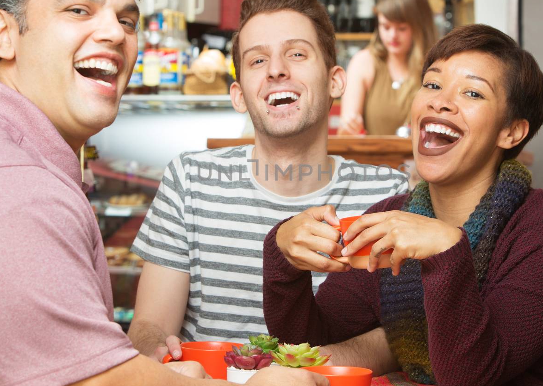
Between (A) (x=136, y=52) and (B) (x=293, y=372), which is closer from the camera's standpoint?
(B) (x=293, y=372)

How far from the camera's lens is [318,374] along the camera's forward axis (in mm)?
1098

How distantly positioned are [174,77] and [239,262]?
1949 mm

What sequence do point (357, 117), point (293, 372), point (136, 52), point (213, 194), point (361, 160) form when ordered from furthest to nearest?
point (357, 117)
point (361, 160)
point (213, 194)
point (136, 52)
point (293, 372)

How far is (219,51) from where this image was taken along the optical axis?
160 inches

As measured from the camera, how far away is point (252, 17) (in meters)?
2.09

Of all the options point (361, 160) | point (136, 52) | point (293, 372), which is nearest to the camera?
point (293, 372)

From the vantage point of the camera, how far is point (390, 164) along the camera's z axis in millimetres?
3063

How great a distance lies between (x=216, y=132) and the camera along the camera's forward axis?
3.96m

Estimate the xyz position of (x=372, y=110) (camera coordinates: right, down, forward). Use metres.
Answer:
(0.59, -0.48, 4.40)

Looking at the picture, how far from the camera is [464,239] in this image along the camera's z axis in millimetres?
1266

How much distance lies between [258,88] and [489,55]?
64cm

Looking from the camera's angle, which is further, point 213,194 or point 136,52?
point 213,194

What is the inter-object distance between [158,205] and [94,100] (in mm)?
840

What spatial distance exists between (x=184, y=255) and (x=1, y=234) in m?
1.11

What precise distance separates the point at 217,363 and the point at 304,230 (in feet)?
0.94

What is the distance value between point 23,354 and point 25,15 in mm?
544

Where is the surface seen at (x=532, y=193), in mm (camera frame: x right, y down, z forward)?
(543, 1, 1568)

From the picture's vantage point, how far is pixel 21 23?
1174 millimetres

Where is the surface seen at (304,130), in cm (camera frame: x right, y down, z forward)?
(9, -16, 200)

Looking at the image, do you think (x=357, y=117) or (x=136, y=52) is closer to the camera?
(x=136, y=52)

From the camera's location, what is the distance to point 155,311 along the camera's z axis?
6.26 feet

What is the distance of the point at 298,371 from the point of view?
1072mm
